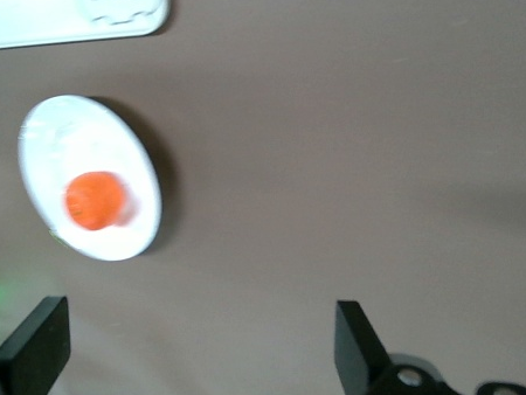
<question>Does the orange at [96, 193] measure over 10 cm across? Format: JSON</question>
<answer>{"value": false}</answer>
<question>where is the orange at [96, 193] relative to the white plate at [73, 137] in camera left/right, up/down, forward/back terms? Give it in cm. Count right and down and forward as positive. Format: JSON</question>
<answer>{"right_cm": 4, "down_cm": 7, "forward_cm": -4}</answer>
